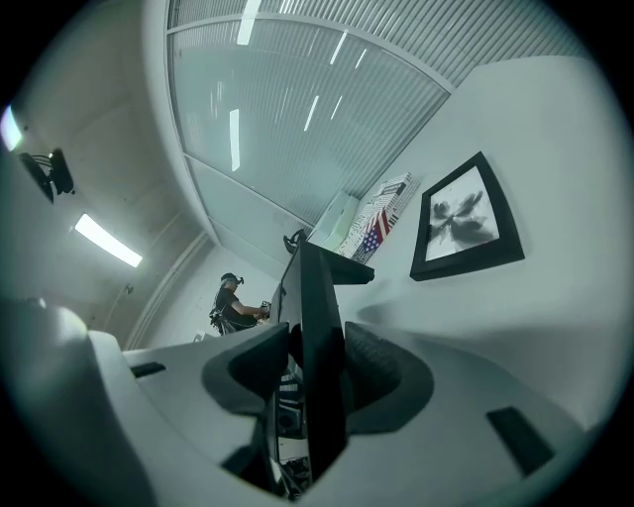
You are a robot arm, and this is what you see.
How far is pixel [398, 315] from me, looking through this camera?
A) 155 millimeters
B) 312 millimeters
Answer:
A
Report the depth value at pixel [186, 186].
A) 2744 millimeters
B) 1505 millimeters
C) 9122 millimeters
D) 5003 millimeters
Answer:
B
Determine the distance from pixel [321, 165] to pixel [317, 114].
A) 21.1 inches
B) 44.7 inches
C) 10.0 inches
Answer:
C
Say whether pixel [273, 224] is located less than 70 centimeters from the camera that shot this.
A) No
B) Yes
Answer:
A
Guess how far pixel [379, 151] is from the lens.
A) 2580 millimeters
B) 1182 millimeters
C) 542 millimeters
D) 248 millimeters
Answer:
C
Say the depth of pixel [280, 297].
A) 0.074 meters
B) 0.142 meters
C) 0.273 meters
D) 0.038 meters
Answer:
B
